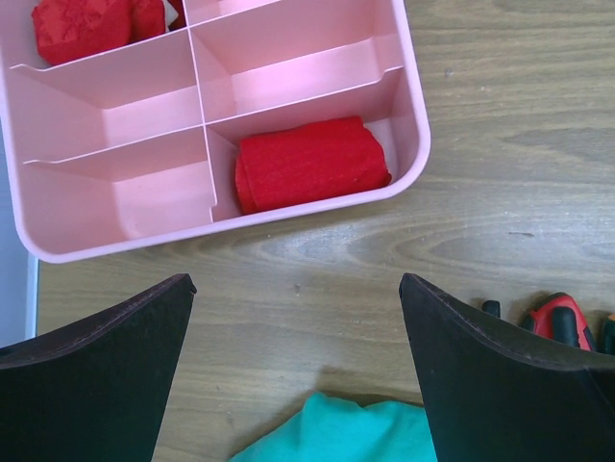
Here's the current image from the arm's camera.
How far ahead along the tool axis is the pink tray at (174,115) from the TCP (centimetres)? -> 17.6 cm
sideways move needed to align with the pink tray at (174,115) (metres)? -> left by 0.098 m
